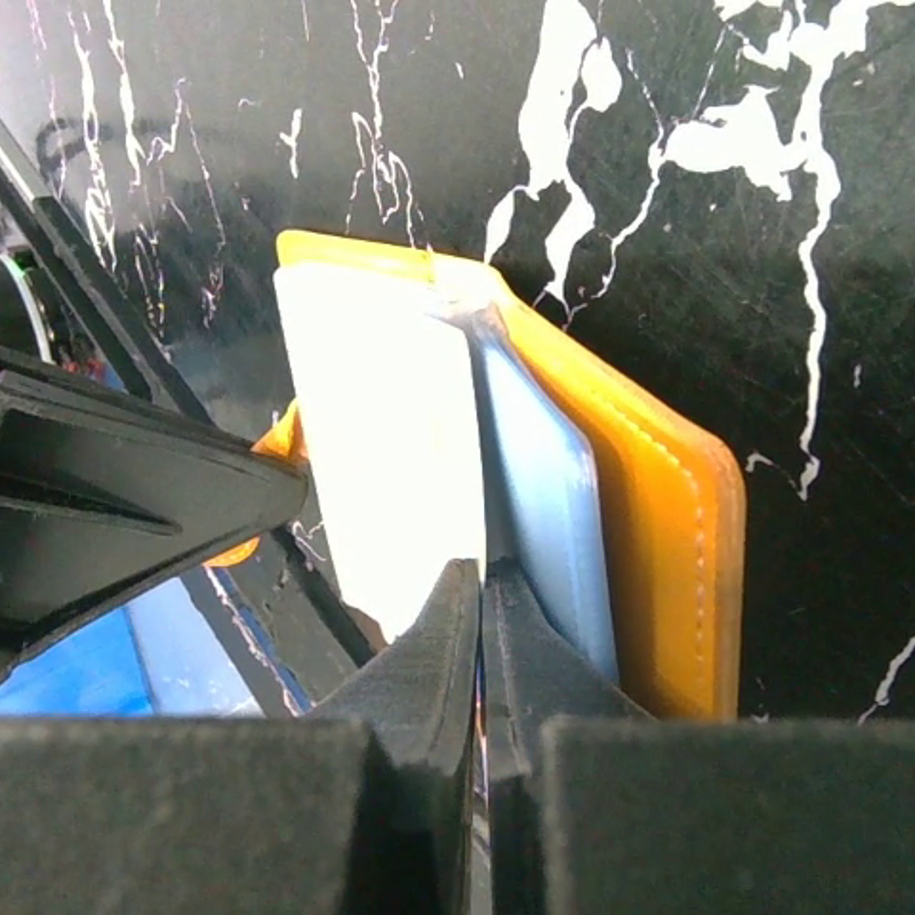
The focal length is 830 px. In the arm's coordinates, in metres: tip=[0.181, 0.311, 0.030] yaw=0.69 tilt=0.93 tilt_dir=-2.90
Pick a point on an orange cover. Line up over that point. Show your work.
Orange cover: at (664, 517)
Going straight down, the gripper lands at: (560, 531)
Gap right in the picture ≈ 0.032 m
Gap up in the picture ≈ 0.025 m
Picture right, in the arm's axes = (cos(yaw), sin(yaw)) = (cos(0.69), sin(0.69)) = (0.771, 0.637)
Picture up, in the arm's axes = (-sin(yaw), cos(yaw)) = (-0.637, 0.771)
Move = gap right × picture right + gap up × picture up = 0.032 × (0.771, 0.637) + 0.025 × (-0.637, 0.771) = (0.009, 0.040) m
New position = tip + move = (0.181, 0.311) + (0.009, 0.040) = (0.190, 0.351) m
Length of the move = √(0.009² + 0.040²) = 0.041 m
Lined up already (within 0.02 m)? 0.041 ≥ 0.02, so no
